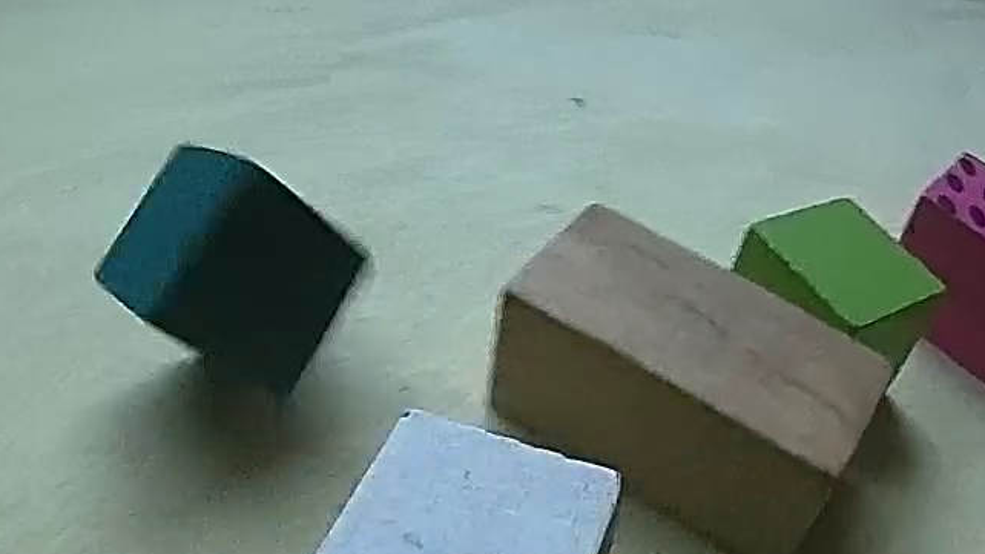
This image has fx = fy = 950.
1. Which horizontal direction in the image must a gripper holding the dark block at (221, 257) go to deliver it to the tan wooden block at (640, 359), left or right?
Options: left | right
right
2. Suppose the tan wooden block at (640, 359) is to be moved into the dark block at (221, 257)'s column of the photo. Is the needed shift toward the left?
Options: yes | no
yes
